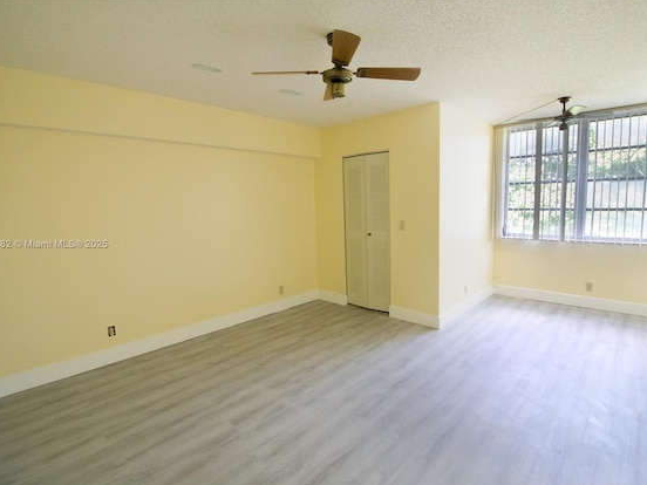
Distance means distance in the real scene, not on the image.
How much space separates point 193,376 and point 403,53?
3338mm

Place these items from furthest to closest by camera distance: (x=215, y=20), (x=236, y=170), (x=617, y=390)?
1. (x=236, y=170)
2. (x=617, y=390)
3. (x=215, y=20)

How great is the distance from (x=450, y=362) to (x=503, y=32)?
2.81m

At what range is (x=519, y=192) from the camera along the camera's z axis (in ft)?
17.0

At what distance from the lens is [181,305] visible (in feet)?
13.5

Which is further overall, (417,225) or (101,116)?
(417,225)

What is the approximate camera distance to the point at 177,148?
4010 millimetres

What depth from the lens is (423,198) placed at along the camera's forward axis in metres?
4.23

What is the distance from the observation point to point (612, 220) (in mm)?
4477

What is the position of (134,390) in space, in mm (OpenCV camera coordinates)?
(-1649, 1294, 3053)

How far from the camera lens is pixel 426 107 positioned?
4085 mm

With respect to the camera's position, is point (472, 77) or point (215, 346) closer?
point (472, 77)

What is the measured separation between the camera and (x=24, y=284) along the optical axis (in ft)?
10.3

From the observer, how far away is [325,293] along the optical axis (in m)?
5.62

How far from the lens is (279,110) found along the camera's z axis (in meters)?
4.32

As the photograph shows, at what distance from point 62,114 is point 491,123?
5.27 m

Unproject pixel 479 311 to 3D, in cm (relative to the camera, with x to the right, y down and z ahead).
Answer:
(220, 97, 481)

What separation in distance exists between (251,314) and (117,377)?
1788 mm

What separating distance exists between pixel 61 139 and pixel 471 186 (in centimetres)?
474

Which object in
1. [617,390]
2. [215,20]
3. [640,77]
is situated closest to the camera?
[215,20]

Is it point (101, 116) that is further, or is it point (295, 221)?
point (295, 221)

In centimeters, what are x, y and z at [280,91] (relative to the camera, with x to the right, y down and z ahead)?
(-44, -155, 358)

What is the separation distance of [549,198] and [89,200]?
18.8 ft
